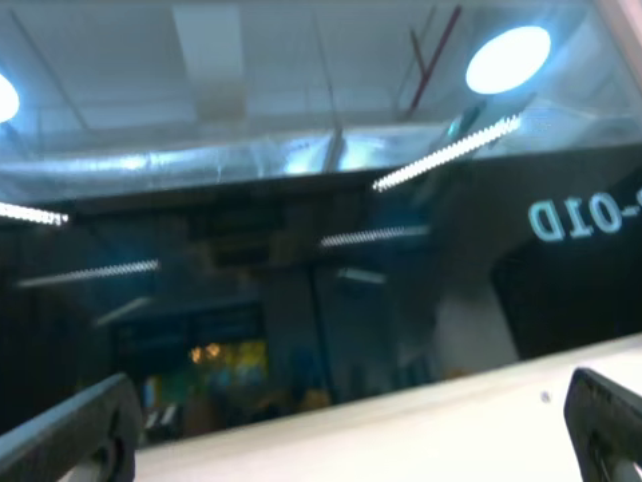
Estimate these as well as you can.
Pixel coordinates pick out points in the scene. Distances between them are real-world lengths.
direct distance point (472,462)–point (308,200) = 54.5 centimetres
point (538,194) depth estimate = 92.7 centimetres
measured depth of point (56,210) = 81.7 centimetres
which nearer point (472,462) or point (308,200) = Point (472,462)
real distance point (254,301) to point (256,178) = 26.0 centimetres
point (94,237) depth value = 79.6 centimetres
